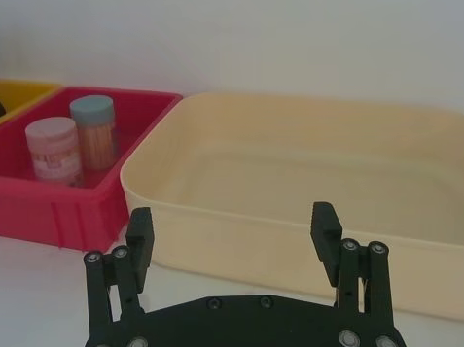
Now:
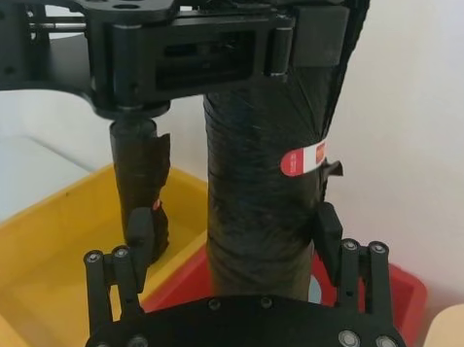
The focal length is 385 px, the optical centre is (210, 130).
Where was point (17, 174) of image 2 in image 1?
out of view
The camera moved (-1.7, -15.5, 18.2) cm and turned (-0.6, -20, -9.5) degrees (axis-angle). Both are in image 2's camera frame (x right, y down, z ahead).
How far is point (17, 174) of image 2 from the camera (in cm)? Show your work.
Match in image 1: out of view, so can't triangulate
Estimated depth ≈ 60.8 cm
